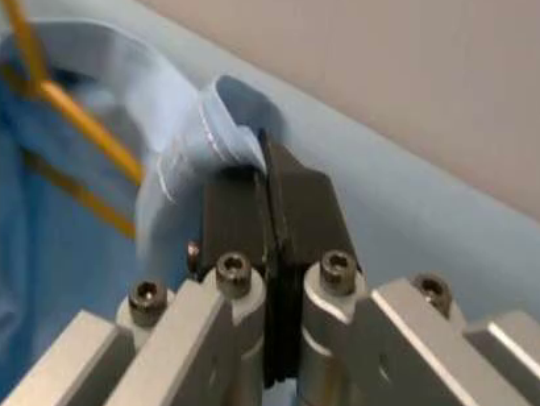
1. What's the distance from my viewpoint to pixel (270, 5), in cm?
around 72.5 centimetres
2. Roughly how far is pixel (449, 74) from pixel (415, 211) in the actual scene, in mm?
around 155 millimetres
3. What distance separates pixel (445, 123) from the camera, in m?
around 0.615 metres
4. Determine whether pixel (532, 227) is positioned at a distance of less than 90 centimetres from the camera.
yes
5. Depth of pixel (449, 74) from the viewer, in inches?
around 23.5 inches
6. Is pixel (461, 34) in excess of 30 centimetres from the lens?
yes
